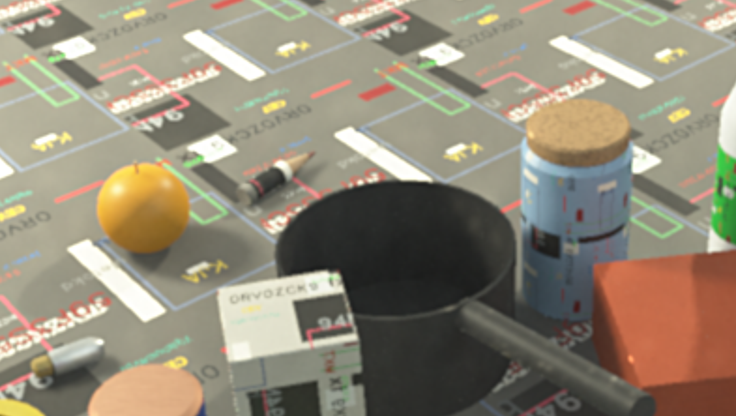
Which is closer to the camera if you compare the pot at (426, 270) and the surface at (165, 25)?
the pot at (426, 270)
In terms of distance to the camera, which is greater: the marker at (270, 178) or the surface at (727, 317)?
the marker at (270, 178)
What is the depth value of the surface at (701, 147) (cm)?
123.2 centimeters
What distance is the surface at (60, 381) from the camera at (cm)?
101.9 centimeters
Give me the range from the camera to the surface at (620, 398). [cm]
78.4 centimeters
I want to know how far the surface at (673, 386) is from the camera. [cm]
87.1 centimeters
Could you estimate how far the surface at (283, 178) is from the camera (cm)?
121.1 centimeters
